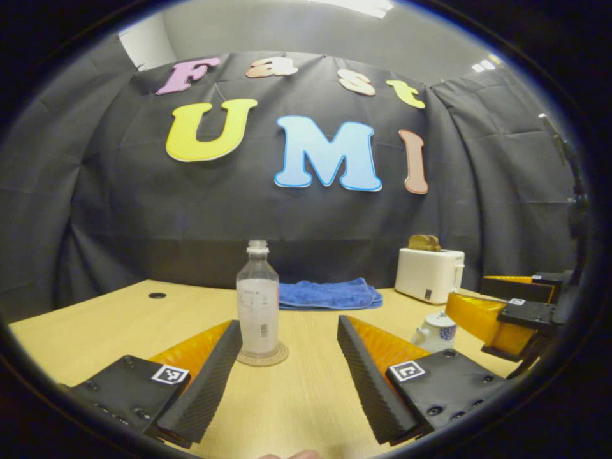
how far away is the teapot seen at (435, 331) from the camera in this shot Answer: About 23.6 cm.
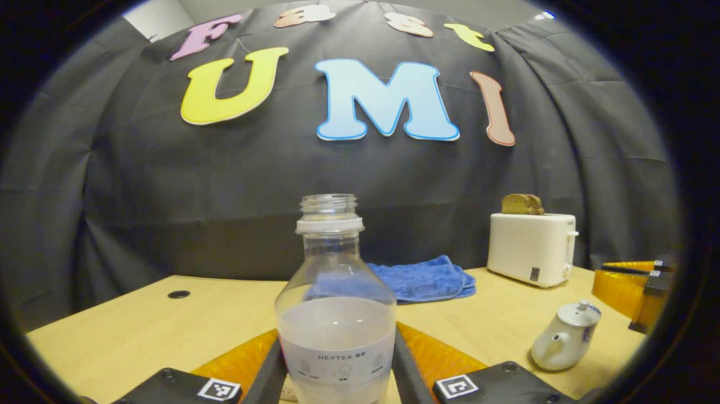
how far away is the spot at (228, 76) from the camera in this shot Answer: About 52.3 cm.
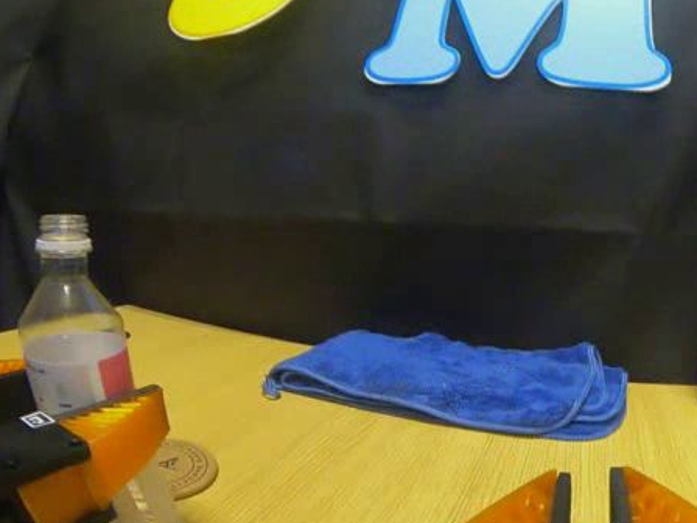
how far away is the folded blue towel seen at (458, 385) from the camera in this shot Answer: About 43.0 cm.
